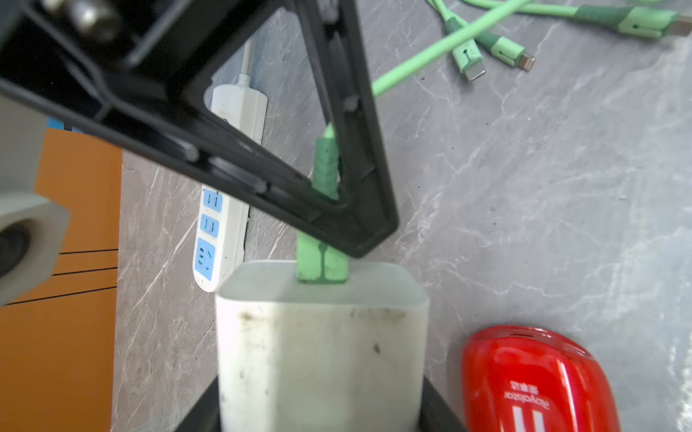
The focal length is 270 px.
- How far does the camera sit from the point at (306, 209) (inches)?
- 2.5 in
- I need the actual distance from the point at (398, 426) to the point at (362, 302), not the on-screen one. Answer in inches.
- 1.3 in
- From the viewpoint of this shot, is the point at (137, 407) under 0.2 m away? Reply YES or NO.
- NO
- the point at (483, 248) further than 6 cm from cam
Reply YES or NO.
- YES
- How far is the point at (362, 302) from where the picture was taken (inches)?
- 2.6 in
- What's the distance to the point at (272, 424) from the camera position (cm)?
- 6.5 cm
